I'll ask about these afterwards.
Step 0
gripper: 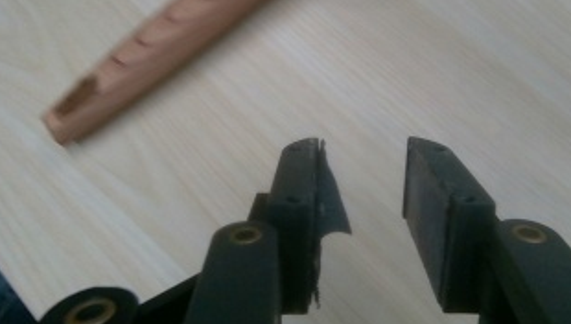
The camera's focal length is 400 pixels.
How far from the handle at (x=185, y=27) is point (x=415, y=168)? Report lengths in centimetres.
10.4 cm
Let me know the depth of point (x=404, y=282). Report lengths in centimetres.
14.3 cm
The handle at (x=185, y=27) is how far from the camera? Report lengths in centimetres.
15.1 cm
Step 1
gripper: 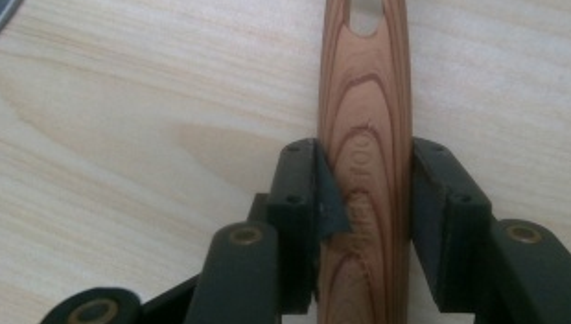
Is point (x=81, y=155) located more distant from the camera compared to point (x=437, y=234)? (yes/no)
yes
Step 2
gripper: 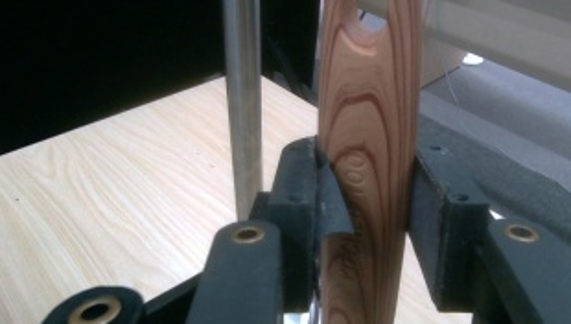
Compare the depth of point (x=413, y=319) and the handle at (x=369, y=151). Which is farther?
point (x=413, y=319)
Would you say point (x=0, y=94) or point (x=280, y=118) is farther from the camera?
point (x=0, y=94)
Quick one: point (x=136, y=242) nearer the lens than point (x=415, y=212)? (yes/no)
no
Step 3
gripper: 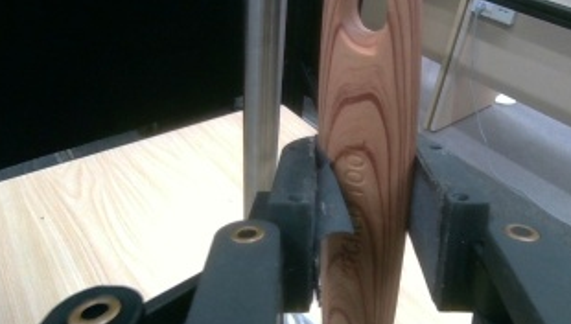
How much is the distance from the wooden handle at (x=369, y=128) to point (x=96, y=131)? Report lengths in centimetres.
117.1 cm
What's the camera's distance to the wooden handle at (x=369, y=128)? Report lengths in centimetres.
8.9 cm
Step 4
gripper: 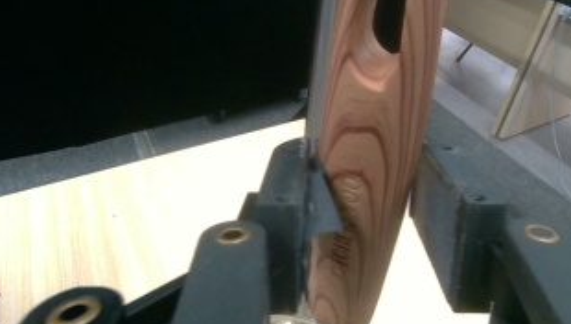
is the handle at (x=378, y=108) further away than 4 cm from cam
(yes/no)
yes
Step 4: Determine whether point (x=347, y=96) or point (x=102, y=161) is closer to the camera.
point (x=347, y=96)
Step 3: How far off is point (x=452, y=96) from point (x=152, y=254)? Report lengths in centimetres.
119.0 cm
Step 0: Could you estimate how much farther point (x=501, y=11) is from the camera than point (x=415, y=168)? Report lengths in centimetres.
5.4 cm
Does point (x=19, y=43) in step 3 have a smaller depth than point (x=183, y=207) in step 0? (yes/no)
no
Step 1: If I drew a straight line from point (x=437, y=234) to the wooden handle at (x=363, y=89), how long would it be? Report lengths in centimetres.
3.4 cm
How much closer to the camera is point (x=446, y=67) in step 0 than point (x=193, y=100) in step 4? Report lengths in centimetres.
119.3 cm
